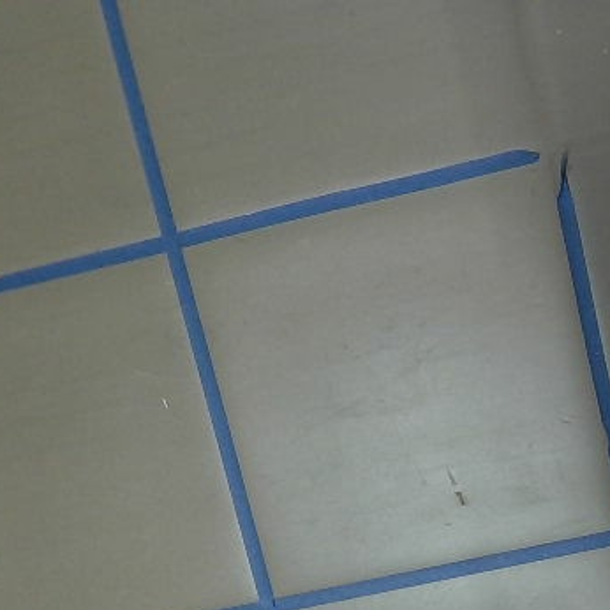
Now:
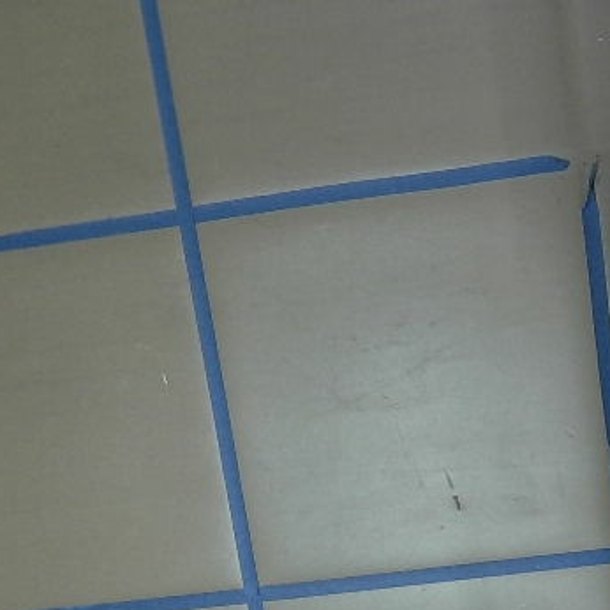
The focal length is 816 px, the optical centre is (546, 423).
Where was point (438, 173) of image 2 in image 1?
[412, 177]
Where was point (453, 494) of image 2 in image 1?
[456, 490]
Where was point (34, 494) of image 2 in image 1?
[48, 527]
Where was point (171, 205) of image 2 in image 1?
[157, 233]
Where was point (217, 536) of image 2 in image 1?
[229, 553]
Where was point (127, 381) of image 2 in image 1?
[129, 408]
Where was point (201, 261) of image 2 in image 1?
[191, 285]
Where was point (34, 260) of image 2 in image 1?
[29, 298]
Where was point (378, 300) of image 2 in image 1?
[365, 306]
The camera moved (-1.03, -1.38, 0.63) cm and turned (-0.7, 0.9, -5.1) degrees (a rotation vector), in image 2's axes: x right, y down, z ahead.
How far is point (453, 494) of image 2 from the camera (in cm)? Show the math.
Match in image 1: (456, 490)
Lens distortion: small
Corrected for the turn = (456, 490) rotated by (0.7, -0.9, 5.1) degrees = (438, 471)
Parallax in y = 471 - 494 = -23 px
Pixels from centre = 471 - 423 = 48 px
Depth = (focal length × move down - pixels from centre × move ahead) / parallax = (816 × (-1.38) - 48 × 0.63) / (-23) = (-1126.08 - 30.24) / (-23) = -1156.32 / (-23) = 50.3 cm
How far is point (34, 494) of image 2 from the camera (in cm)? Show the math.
Match in image 1: (48, 527)
Lens distortion: small
Corrected for the turn = (48, 527) rotated by (0.7, -0.9, 5.1) degrees = (24, 472)
Parallax in y = 472 - 494 = -22 px
Pixels from centre = 472 - 423 = 49 px
Depth = (focal length × move down - pixels from centre × move ahead) / parallax = (816 × (-1.38) - 49 × 0.63) / (-22) = (-1126.08 - 30.87) / (-22) = -1156.95 / (-22) = 52.6 cm
